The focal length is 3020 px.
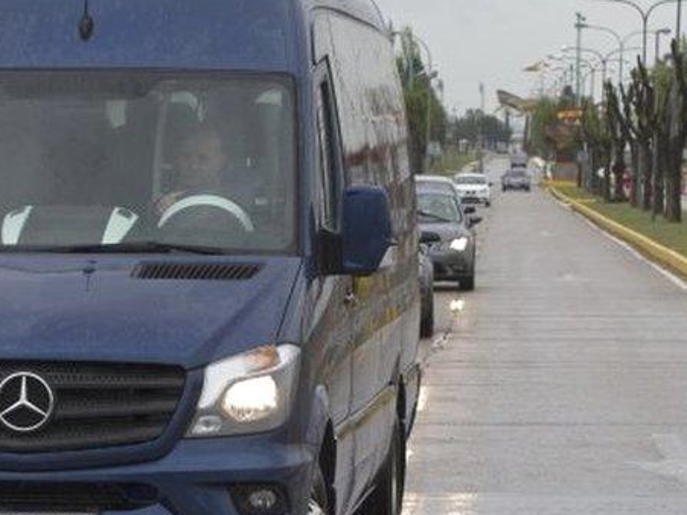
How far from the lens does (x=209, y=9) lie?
10702 mm

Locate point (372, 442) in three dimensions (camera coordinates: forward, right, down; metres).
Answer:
(12.00, 0.12, 0.74)

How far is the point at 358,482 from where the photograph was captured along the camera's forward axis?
1147 cm

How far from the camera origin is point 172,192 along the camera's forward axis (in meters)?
10.4

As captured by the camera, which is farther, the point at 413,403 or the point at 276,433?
the point at 413,403

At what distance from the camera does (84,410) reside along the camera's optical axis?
30.8ft

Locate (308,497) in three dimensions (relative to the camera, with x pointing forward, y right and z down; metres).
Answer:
(9.83, -0.11, 0.78)

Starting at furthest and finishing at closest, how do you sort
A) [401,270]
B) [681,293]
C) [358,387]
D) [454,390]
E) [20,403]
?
1. [681,293]
2. [454,390]
3. [401,270]
4. [358,387]
5. [20,403]

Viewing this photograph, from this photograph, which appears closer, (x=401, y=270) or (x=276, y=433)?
(x=276, y=433)

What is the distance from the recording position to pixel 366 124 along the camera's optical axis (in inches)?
481

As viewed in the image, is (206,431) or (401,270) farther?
(401,270)

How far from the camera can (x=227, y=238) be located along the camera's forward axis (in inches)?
405

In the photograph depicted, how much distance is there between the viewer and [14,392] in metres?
9.37

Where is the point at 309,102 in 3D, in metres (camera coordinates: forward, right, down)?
(10.58, -0.12, -0.54)

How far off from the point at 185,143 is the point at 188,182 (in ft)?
0.51

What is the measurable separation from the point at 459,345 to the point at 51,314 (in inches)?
746

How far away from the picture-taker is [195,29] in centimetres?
1066

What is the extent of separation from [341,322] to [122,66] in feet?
3.89

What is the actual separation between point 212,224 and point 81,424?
1160 millimetres

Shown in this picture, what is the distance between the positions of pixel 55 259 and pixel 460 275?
97.9ft

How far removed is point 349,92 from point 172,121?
1.37 m

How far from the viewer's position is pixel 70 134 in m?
10.5

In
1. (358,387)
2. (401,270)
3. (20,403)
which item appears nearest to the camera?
(20,403)
